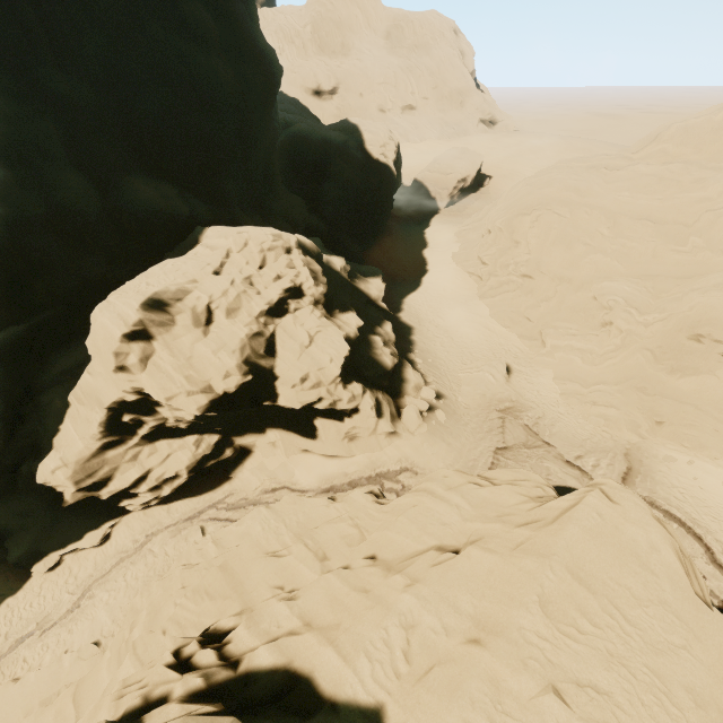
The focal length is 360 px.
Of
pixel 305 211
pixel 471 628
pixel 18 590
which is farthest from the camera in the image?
pixel 305 211

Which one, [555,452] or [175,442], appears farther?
[555,452]

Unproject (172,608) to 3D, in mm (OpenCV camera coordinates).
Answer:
(-6265, 8172, 11969)

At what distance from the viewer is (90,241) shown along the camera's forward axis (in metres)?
20.7

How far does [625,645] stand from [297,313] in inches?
686

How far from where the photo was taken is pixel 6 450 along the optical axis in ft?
54.9

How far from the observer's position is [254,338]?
56.1 feet

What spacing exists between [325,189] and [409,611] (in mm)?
40286

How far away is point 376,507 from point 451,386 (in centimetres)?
1622

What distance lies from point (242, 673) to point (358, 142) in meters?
45.6

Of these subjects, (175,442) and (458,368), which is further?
(458,368)

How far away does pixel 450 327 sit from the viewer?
3316cm

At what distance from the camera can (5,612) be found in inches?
653

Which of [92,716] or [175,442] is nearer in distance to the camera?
[92,716]

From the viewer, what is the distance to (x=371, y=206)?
40.5 m

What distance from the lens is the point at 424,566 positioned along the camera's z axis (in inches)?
300

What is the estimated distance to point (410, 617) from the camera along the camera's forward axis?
6.60m

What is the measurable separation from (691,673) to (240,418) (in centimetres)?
1946

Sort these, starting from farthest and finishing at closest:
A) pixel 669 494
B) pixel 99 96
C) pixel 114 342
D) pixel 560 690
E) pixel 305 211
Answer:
1. pixel 305 211
2. pixel 99 96
3. pixel 669 494
4. pixel 114 342
5. pixel 560 690

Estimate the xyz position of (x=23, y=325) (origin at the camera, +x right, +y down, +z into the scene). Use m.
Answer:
(-16.14, -1.70, 17.25)

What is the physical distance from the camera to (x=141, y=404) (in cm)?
1666

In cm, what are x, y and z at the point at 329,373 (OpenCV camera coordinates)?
(-163, 60, 1830)

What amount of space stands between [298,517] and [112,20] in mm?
32146
